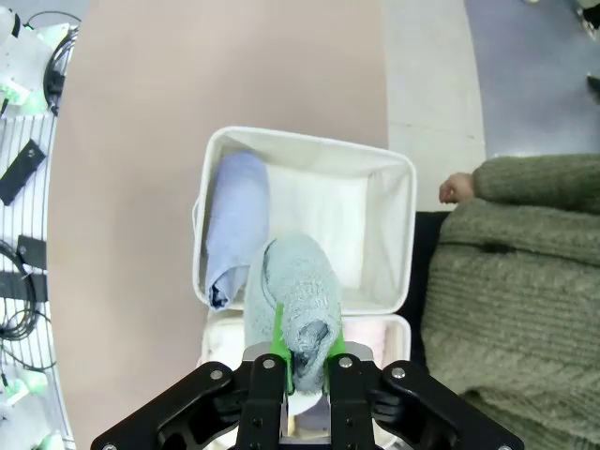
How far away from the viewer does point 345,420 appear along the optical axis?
0.080m

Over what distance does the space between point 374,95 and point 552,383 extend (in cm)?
55.5

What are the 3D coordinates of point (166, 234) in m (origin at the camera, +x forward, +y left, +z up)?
(0.510, 0.211, -0.003)

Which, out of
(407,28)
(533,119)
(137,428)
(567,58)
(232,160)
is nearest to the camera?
(137,428)

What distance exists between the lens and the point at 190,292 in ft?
1.702

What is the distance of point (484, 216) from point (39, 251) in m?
0.865

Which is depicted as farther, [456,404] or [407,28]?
[407,28]

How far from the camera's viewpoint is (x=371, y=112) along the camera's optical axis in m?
0.582

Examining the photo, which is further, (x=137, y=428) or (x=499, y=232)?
(x=499, y=232)

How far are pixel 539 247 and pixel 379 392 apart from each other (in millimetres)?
436

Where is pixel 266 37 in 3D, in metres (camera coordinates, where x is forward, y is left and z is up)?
(0.539, 0.060, 0.349)

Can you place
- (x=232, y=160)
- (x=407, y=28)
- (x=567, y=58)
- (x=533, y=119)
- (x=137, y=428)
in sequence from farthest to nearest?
1. (x=567, y=58)
2. (x=533, y=119)
3. (x=407, y=28)
4. (x=232, y=160)
5. (x=137, y=428)

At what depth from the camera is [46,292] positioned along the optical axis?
577 mm

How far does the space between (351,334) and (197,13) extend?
611 mm

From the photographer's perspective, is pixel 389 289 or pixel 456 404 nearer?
pixel 456 404

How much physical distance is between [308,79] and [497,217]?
0.396 meters

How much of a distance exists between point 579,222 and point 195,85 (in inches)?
24.50

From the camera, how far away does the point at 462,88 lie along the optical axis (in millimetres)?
1633

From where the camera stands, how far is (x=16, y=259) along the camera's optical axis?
1.790 ft

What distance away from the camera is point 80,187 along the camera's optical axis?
47.6 cm

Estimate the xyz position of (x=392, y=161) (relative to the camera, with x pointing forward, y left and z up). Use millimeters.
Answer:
(456, -128, 99)

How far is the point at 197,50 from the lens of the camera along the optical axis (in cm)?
51.4

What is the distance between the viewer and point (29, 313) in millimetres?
564
